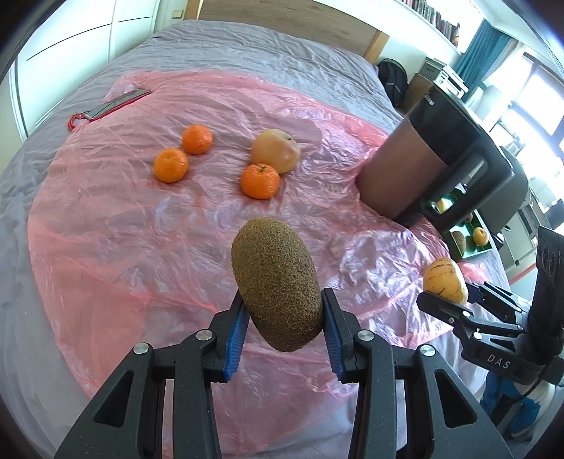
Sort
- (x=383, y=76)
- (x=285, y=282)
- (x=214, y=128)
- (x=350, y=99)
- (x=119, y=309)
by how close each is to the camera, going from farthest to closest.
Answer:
(x=383, y=76), (x=350, y=99), (x=214, y=128), (x=119, y=309), (x=285, y=282)

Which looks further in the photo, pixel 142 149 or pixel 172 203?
pixel 142 149

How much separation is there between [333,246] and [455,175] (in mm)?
201

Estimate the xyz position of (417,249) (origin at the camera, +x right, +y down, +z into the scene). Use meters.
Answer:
(0.208, 0.016, 0.290)

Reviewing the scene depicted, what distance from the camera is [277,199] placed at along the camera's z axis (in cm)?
27.4

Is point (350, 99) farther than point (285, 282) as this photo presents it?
Yes

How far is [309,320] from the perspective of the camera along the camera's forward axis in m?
0.10

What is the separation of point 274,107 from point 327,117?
119 mm

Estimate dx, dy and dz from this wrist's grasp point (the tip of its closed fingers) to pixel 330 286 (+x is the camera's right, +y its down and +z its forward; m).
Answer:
(0.050, 0.016, 0.091)

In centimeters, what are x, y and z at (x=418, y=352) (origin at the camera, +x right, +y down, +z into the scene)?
(5.2, 4.3, 6.2)

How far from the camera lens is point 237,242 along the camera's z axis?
107 mm

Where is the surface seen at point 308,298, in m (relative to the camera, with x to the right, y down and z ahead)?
(0.012, 0.028, 0.099)

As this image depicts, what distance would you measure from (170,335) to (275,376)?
0.308 ft

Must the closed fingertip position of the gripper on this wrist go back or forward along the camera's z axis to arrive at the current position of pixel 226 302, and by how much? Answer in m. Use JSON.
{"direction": "forward", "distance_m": 0.045}

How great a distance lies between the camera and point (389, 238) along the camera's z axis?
11.10 inches

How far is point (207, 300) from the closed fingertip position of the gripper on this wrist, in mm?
77

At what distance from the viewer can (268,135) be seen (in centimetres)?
27.2

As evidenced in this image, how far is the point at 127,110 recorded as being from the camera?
27.4 cm

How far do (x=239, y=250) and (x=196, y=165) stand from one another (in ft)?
0.69

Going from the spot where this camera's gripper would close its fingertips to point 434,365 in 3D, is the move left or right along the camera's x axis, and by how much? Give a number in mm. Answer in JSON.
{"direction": "right", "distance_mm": 53}

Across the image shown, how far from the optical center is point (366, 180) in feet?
1.12

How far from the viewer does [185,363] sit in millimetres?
60

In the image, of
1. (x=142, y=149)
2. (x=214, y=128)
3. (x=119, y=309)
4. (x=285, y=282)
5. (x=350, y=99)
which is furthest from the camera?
(x=350, y=99)

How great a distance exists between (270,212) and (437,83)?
11.75 inches

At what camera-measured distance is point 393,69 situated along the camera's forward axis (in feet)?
4.03

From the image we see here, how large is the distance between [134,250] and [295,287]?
17.0cm

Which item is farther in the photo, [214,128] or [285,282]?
[214,128]
